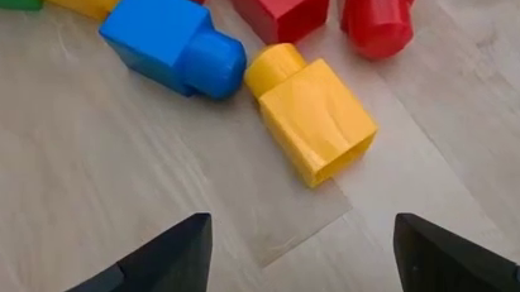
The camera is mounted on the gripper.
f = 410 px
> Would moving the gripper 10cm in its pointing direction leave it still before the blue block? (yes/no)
No
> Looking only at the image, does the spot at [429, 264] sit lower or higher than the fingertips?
Lower
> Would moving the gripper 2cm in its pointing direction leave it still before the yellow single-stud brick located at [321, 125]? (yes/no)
Yes
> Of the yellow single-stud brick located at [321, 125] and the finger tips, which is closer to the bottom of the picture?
The finger tips
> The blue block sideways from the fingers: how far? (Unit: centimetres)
5.2cm to the left
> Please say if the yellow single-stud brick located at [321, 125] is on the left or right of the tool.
Right
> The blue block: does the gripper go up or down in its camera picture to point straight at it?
Up
